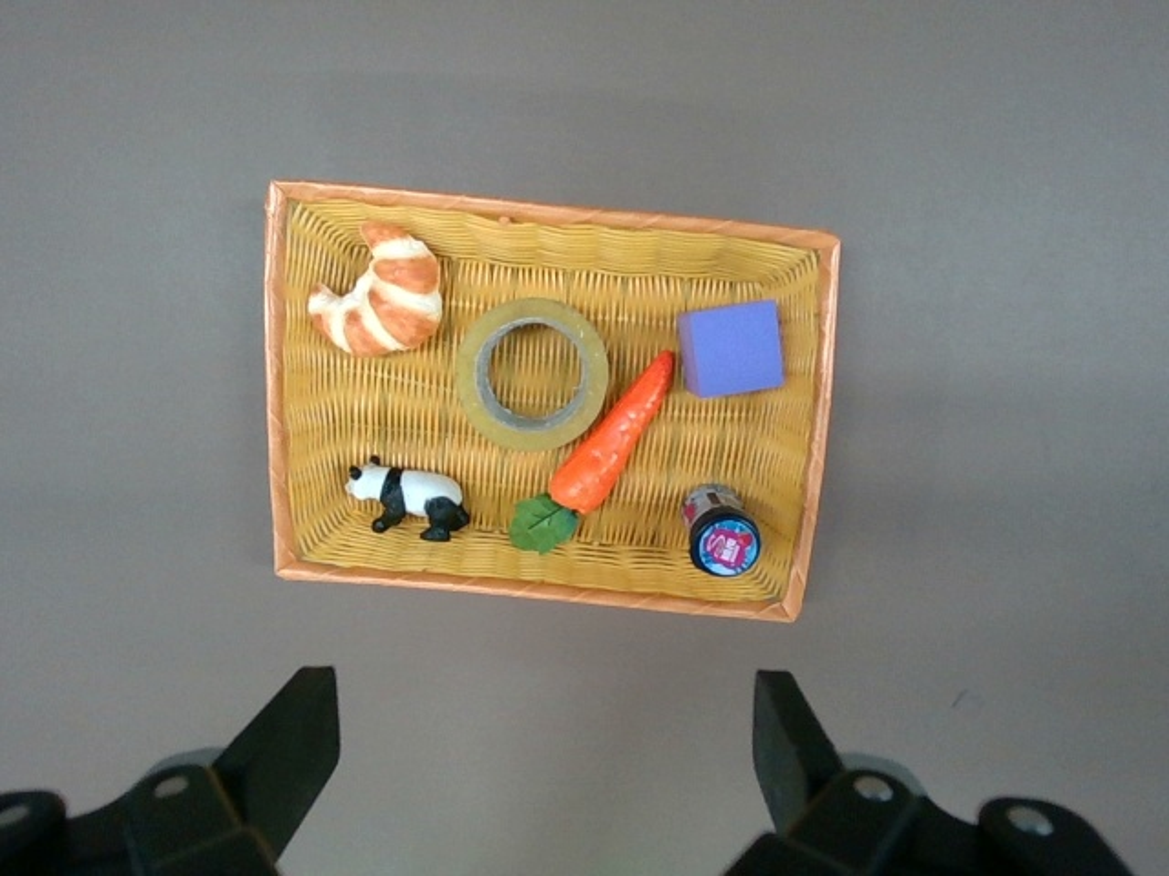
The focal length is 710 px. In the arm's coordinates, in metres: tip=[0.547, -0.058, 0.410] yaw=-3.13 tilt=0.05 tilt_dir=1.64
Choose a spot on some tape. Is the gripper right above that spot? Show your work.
Tape: pixel (534, 375)
Going straight down, the gripper lands at: (575, 460)
Gap right in the picture ≈ -0.032 m
Gap up in the picture ≈ 0.063 m
Picture right, in the arm's axes = (cos(yaw), sin(yaw)) = (cos(-3.13), sin(-3.13)) = (-1.000, -0.012)
Picture up, in the arm's axes = (-sin(yaw), cos(yaw)) = (0.012, -1.000)
Move = gap right * picture right + gap up * picture up = -0.032 * (-1.000, -0.012) + 0.063 * (0.012, -1.000) = (0.033, -0.063) m
Goal = tip + move = (0.547, -0.058) + (0.033, -0.063) = (0.580, -0.121) m
Length of the move = sqrt(0.033^2 + (-0.063)^2) = 0.071 m
Lined up (within 0.02 m)? 0.071 >= 0.02, so no
